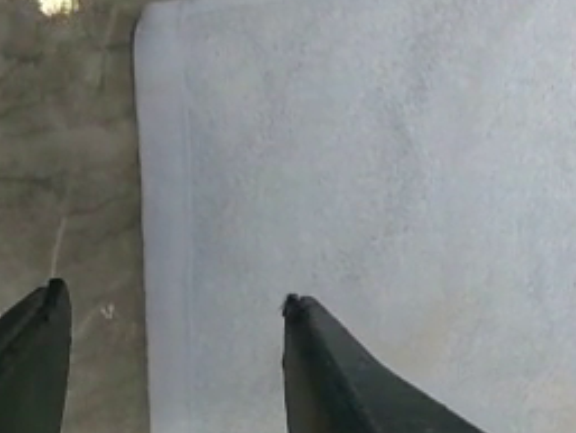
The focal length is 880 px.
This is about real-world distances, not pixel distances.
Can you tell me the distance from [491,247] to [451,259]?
0.016m

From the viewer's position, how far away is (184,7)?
261mm

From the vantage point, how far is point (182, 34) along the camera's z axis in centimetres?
26.2

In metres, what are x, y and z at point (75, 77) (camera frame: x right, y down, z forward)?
(-0.064, -0.042, 0.258)

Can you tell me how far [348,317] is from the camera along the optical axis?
0.999 ft

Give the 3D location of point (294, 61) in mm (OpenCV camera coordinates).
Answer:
(2, -49, 279)

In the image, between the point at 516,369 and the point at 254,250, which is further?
the point at 516,369

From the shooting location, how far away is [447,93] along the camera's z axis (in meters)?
0.299

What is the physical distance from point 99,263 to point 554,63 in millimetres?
169

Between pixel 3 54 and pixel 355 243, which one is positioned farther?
pixel 355 243

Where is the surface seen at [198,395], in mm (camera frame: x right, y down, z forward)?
(-30, 60, 292)

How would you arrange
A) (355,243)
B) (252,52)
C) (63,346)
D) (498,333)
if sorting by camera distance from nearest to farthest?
(63,346) → (252,52) → (355,243) → (498,333)

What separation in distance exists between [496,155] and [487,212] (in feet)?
0.065

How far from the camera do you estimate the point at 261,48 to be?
27.2 centimetres

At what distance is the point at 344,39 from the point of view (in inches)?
11.15

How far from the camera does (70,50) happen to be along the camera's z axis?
25.6 centimetres

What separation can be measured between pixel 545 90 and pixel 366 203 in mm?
75

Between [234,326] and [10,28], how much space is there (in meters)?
0.119

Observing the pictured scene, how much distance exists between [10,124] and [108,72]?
3.3 centimetres

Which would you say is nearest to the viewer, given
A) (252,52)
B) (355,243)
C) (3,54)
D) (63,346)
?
(63,346)

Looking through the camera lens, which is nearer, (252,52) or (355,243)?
(252,52)

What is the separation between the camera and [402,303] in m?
0.310

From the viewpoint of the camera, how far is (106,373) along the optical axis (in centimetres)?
28.1
